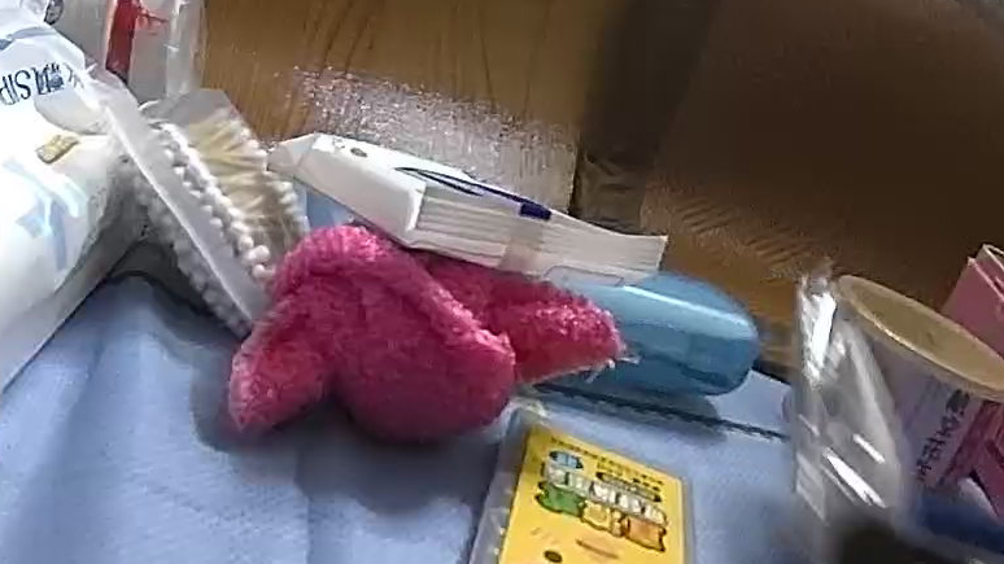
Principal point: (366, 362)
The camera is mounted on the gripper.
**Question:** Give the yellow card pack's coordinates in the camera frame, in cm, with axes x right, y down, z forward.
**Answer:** (5.0, 3.4, 22.6)

